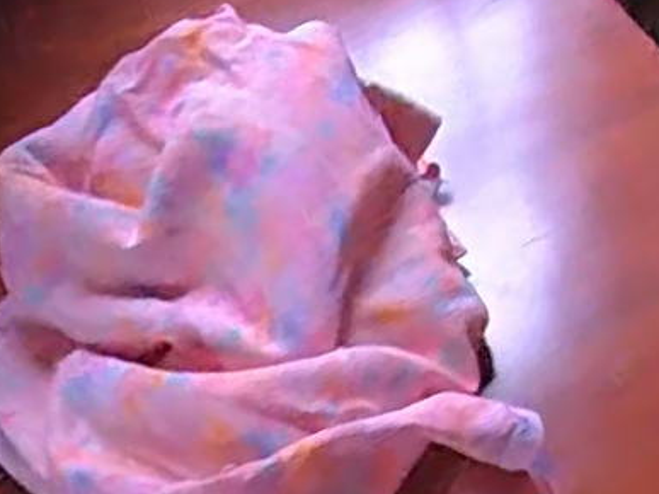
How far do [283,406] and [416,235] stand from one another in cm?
9.7

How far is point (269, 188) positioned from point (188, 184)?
0.034m

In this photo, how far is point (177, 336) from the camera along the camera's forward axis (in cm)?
38.3

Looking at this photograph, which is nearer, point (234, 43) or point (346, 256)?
point (346, 256)

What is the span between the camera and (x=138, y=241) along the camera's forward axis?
401 millimetres

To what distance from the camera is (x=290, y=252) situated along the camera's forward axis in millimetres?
380

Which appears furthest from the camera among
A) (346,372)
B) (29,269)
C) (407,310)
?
(29,269)

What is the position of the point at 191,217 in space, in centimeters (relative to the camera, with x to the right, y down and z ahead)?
(-5.2, -1.1, 39.7)

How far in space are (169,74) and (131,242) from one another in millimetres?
80

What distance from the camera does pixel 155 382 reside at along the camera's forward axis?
363 millimetres

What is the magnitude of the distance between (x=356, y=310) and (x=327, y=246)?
0.087ft

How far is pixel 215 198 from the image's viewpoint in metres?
0.396

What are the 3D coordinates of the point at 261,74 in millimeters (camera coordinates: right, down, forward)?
(-27, -71, 416)

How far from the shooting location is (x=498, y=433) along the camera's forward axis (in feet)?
1.107

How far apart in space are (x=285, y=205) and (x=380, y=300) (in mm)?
51

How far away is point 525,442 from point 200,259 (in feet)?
0.465

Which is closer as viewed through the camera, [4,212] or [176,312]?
[176,312]

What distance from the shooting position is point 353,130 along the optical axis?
399 millimetres

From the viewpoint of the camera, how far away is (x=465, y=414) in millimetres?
335

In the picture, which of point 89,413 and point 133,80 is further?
point 133,80

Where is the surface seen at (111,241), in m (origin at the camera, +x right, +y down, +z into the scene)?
(-0.083, -0.002, 0.404)

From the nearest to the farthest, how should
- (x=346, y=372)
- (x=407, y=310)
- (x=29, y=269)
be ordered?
(x=346, y=372) → (x=407, y=310) → (x=29, y=269)

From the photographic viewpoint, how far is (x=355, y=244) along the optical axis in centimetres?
38.0
